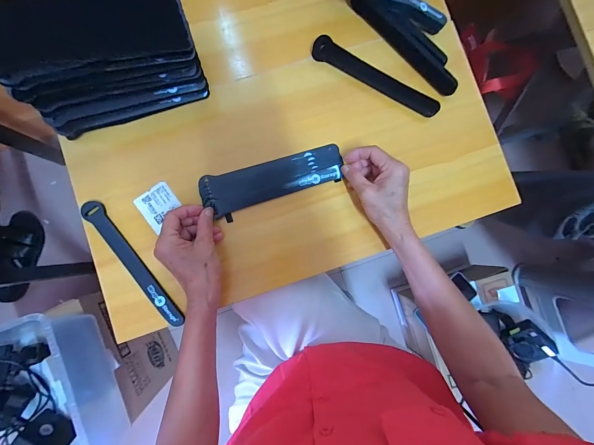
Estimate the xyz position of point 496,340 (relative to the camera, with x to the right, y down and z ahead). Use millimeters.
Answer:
(230, 136, 316)

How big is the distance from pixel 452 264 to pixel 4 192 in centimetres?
147.9

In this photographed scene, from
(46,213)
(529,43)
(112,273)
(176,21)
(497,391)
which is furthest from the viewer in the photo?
(46,213)

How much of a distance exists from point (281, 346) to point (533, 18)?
969 mm

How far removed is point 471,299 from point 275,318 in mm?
584

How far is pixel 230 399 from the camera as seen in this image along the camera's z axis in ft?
1.612

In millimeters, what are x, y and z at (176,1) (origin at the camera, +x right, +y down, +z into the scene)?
(-142, -261, 323)

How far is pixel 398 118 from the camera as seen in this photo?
0.413 m

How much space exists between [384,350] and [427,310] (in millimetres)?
126

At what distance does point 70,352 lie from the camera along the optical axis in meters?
0.545

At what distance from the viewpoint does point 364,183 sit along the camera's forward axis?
1.149 ft

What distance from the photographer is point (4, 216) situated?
0.860 meters

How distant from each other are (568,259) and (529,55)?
2.143 feet

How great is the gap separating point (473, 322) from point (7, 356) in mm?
798

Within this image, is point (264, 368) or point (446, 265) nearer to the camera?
point (264, 368)

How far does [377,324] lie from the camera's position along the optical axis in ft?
1.498

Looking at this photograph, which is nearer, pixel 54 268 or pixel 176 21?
pixel 176 21

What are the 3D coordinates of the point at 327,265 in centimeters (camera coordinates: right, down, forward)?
(4.4, 6.1, 39.5)

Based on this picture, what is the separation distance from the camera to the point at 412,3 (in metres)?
0.384

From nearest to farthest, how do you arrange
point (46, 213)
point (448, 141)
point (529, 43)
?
point (448, 141) → point (529, 43) → point (46, 213)

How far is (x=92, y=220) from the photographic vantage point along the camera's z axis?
14.21 inches

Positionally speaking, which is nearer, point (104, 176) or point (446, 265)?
point (104, 176)

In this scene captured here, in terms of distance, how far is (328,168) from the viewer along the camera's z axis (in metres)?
0.384
